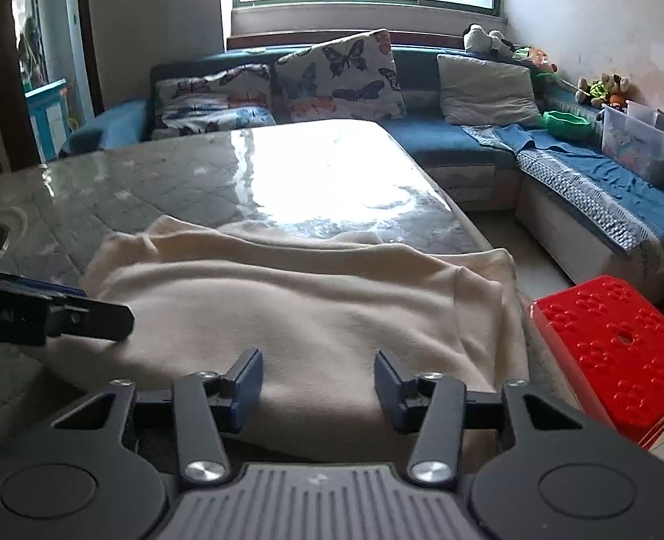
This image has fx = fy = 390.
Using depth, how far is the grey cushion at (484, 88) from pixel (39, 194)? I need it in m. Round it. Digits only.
2.1
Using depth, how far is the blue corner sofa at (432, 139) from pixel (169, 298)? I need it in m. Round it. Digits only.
1.6
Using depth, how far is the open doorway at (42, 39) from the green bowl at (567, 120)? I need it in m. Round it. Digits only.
4.6
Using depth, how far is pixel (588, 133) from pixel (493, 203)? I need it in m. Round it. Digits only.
0.7
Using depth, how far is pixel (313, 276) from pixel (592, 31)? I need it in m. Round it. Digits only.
2.5
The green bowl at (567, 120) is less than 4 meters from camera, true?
yes
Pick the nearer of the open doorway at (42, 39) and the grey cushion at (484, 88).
grey cushion
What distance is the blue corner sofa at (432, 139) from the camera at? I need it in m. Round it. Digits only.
1.6
